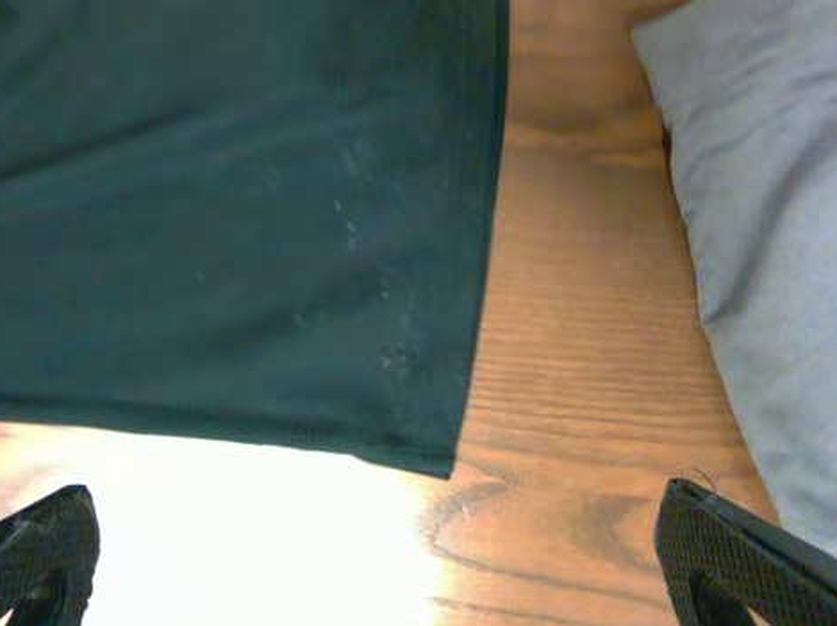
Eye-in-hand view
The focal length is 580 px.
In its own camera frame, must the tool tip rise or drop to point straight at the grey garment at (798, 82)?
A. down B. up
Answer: B. up
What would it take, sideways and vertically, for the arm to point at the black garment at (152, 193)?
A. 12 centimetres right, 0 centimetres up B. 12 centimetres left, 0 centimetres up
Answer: B. 12 centimetres left, 0 centimetres up
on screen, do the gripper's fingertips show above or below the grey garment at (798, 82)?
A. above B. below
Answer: B. below
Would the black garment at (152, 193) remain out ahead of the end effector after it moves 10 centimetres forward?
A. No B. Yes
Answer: B. Yes
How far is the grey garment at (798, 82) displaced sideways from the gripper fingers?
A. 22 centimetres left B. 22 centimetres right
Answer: B. 22 centimetres right
